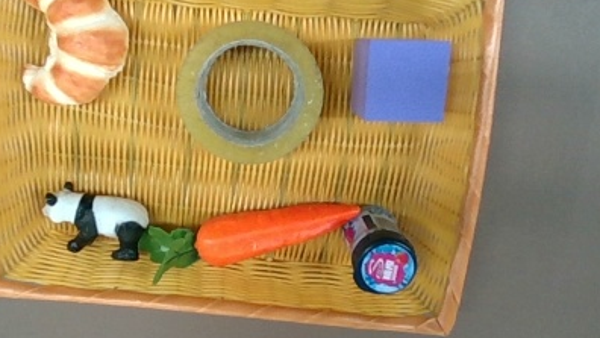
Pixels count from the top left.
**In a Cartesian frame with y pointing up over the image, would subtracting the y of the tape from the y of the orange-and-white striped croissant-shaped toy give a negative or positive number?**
Positive.

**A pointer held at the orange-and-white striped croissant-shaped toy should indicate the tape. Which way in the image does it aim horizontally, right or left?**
Right.

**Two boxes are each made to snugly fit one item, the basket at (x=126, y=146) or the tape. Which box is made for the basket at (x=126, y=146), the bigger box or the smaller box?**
The bigger box.

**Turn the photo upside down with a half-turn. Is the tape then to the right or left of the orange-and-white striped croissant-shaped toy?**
Left.

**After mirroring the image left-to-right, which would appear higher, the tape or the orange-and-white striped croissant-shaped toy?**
The orange-and-white striped croissant-shaped toy.

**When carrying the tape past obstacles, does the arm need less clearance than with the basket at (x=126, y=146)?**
Yes.

